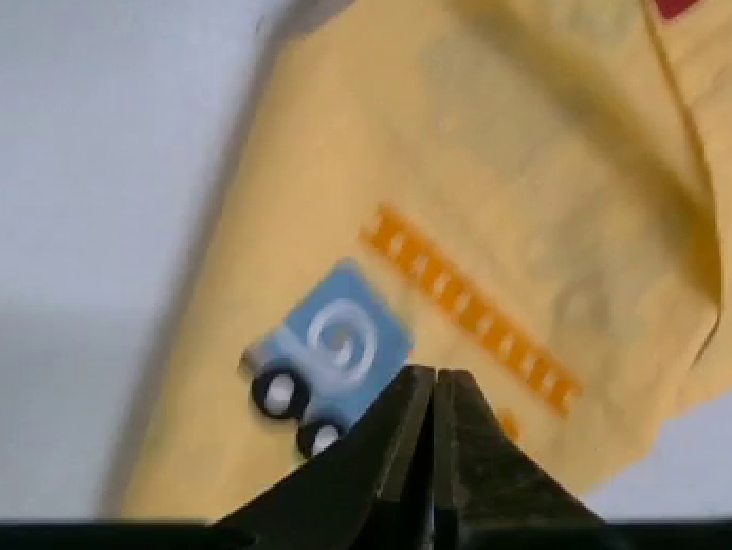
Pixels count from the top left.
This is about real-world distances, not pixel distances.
* **Euclidean the spot at pixel [642, 544]–the spot at pixel [115, 474]:** 24.6 centimeters.
* **further back: the spot at pixel [354, 462] or the spot at pixel [403, 172]:** The spot at pixel [403, 172].
* **camera range to the spot at pixel [540, 244]:** 27.8 centimeters.
* **Euclidean distance the spot at pixel [208, 185] to the spot at pixel [540, 244]:** 11.0 centimeters.
* **Euclidean distance the spot at pixel [675, 32] to the spot at pixel [403, 172]:** 9.5 centimeters.
* **depth reading for the spot at pixel [675, 32]:** 24.4 centimeters.
